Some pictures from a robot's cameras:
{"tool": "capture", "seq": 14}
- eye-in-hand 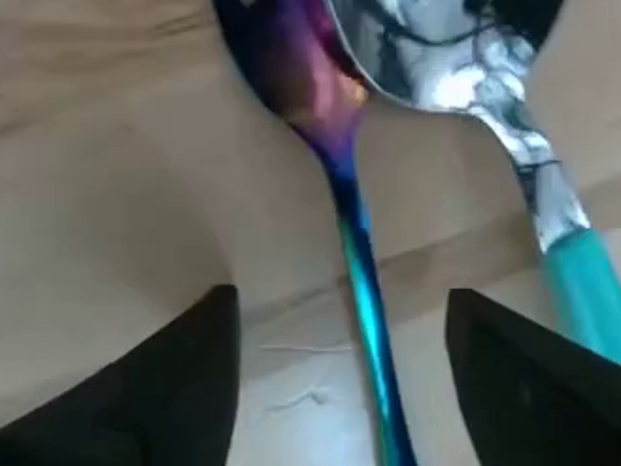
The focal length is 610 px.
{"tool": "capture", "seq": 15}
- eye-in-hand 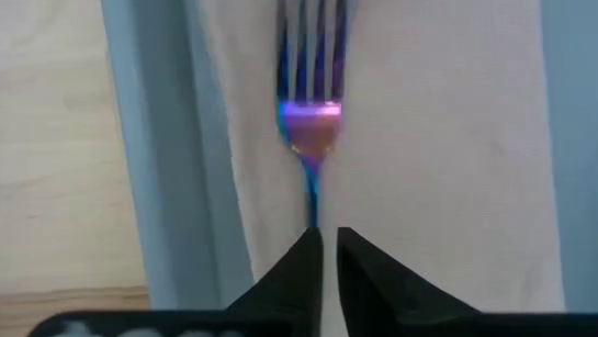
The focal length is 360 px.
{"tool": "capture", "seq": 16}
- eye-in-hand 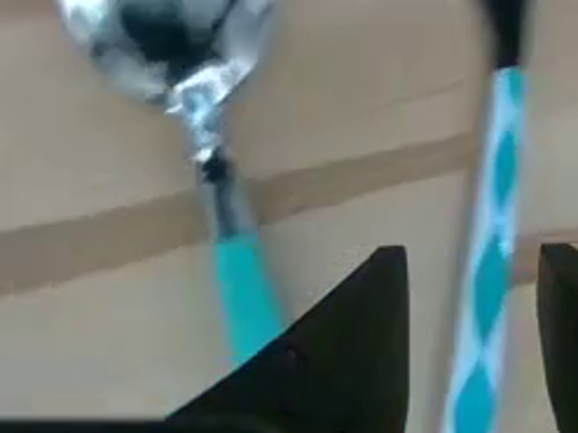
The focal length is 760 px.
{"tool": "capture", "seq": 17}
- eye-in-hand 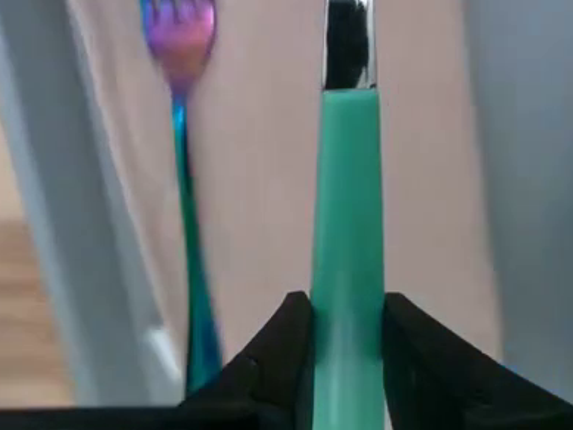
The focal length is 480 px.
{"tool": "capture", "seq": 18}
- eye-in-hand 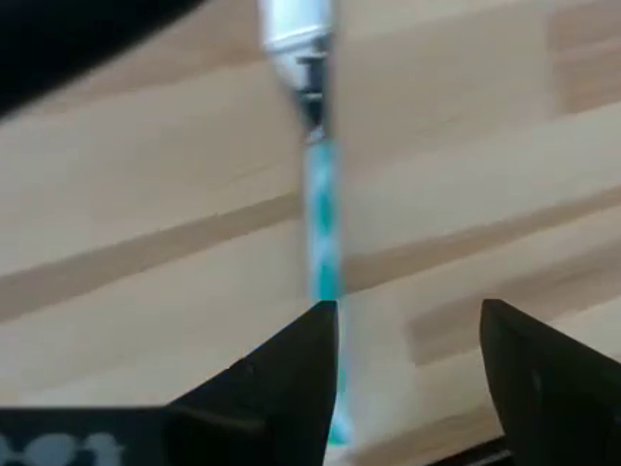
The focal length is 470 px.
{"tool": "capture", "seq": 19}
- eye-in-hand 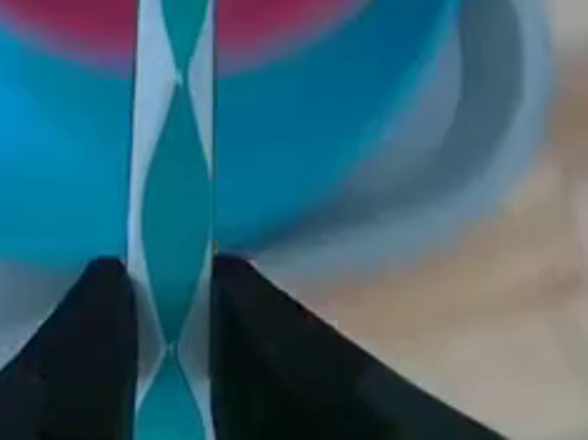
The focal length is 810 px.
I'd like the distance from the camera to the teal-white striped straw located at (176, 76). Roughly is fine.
about 10cm
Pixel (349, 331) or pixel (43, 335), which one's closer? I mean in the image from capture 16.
pixel (349, 331)
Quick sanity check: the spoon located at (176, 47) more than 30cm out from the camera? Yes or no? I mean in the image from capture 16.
no
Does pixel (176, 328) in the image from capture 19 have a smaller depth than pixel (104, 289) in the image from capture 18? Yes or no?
yes
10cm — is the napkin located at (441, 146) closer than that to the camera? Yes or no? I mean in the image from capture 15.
no
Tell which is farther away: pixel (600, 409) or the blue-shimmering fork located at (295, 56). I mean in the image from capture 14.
the blue-shimmering fork located at (295, 56)
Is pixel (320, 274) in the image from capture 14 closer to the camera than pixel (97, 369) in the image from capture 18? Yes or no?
yes
